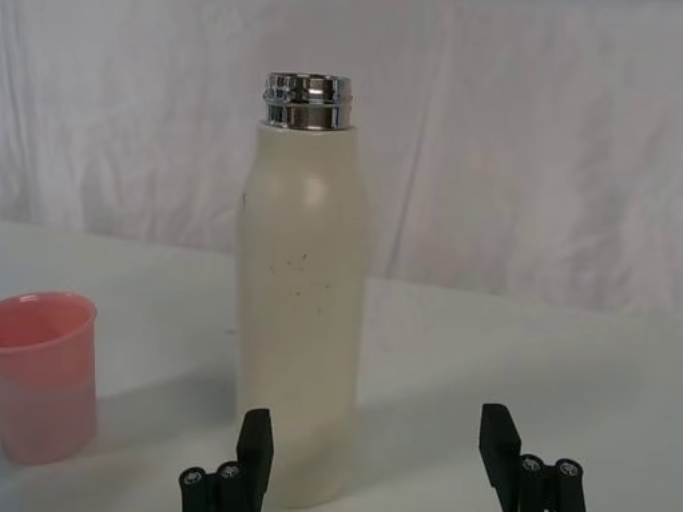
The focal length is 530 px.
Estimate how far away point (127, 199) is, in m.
0.704
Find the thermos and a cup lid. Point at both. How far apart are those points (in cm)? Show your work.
Thermos: pixel (301, 310), depth ≈ 24.6 cm
Cup lid: pixel (35, 376), depth ≈ 28.0 cm
Gap across the image ≈ 15.2 cm
Depth gap = 28.0 − 24.6 = 3.4 cm
Total distance = √(gap across the image² + depth gap²) = √(15.2² + 3.4²) = 15.6 cm
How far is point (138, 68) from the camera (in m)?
0.641
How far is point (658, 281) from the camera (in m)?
0.587
